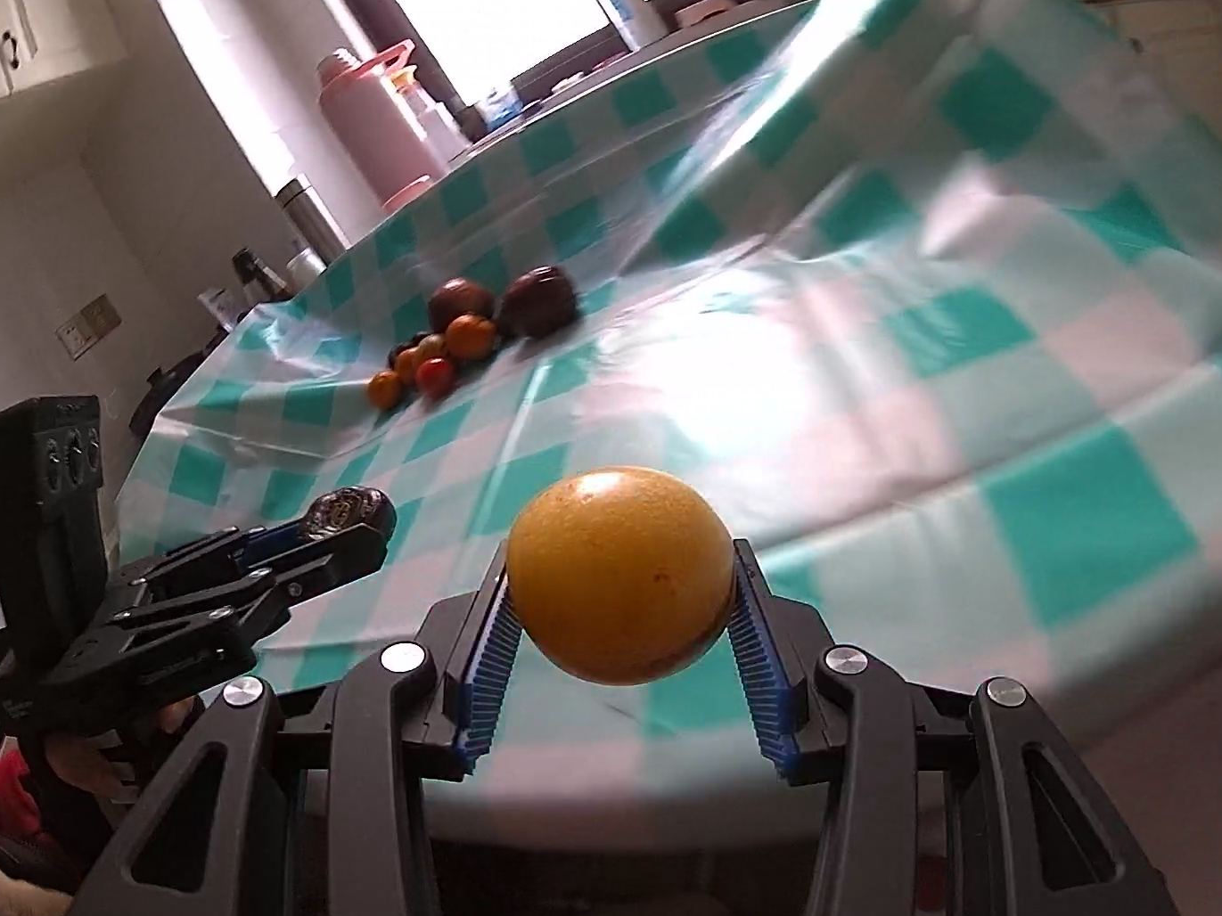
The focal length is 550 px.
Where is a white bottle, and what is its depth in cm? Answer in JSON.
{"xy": [636, 19], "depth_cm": 91.5}
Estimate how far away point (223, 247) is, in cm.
87.0
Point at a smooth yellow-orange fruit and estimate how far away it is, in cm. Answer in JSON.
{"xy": [617, 561], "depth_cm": 9.1}
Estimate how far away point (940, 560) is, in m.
0.14
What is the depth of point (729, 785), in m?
0.12
